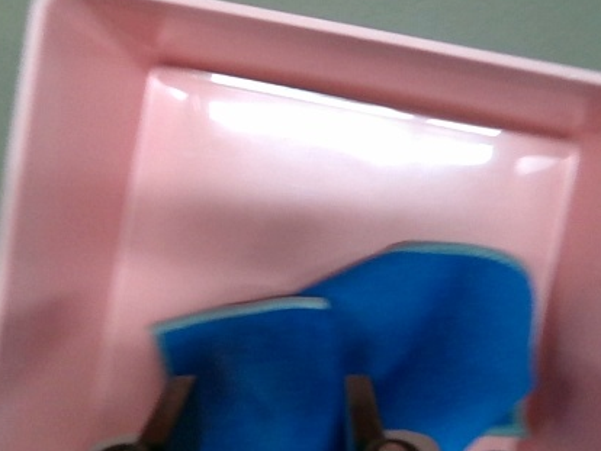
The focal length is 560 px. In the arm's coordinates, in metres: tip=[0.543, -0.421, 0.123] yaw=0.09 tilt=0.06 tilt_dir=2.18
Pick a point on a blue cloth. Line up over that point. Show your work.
Blue cloth: at (428, 319)
Going straight down, the gripper lands at: (289, 317)
Gap right in the image ≈ 0.065 m
Gap up in the image ≈ -0.004 m
Image right, in the arm's axes = (cos(yaw), sin(yaw)) = (cos(0.09), sin(0.09)) = (0.996, 0.090)
Image up, in the arm's axes = (-sin(yaw), cos(yaw)) = (-0.090, 0.996)
Move = gap right × image right + gap up × image up = 0.065 × (0.996, 0.090) + (-0.004) × (-0.090, 0.996) = (0.065, 0.002) m
Goal = tip + move = (0.543, -0.421) + (0.065, 0.002) = (0.608, -0.419) m
Length of the move = √(0.065² + 0.002²) = 0.065 m
Lined up before moving (within 0.02 m)? 0.065 ≥ 0.02, so no
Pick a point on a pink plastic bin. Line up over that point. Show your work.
Pink plastic bin: at (212, 152)
Going straight down, the gripper lands at: (289, 317)
Gap right in the image ≈ -0.039 m
Gap up in the image ≈ 0.076 m
Image right, in the arm's axes = (cos(yaw), sin(yaw)) = (cos(0.09), sin(0.09)) = (0.996, 0.090)
Image up, in the arm's axes = (-sin(yaw), cos(yaw)) = (-0.090, 0.996)
Move = gap right × image right + gap up × image up = -0.039 × (0.996, 0.090) + 0.076 × (-0.090, 0.996) = (-0.046, 0.072) m
Goal = tip + move = (0.543, -0.421) + (-0.046, 0.072) = (0.497, -0.349) m
Length of the move = √((-0.046)² + 0.072²) = 0.085 m
Lined up before moving (within 0.02 m)? 0.085 ≥ 0.02, so no
